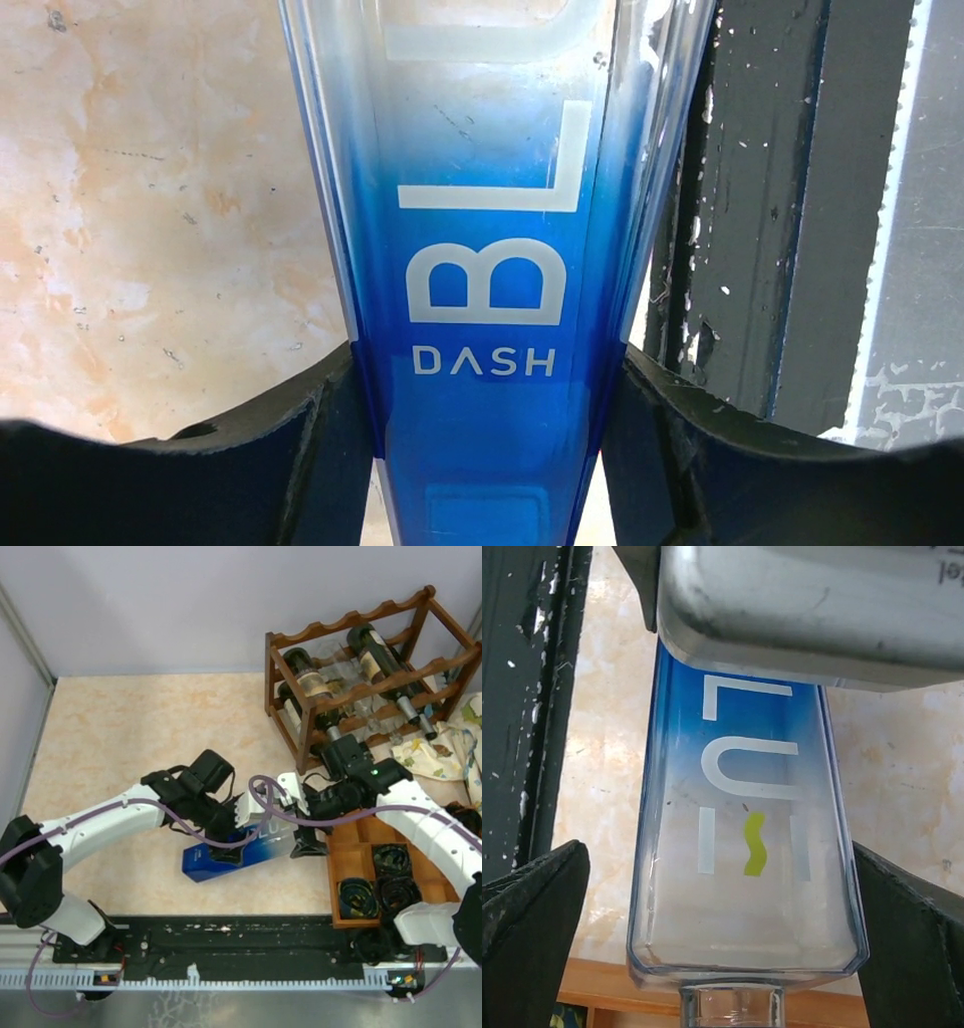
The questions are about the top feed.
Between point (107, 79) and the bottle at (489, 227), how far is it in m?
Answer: Around 0.203 meters, point to point.
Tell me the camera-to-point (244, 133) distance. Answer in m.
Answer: Depth: 0.208 meters.
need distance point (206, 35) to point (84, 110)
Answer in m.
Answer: They're about 0.056 meters apart.
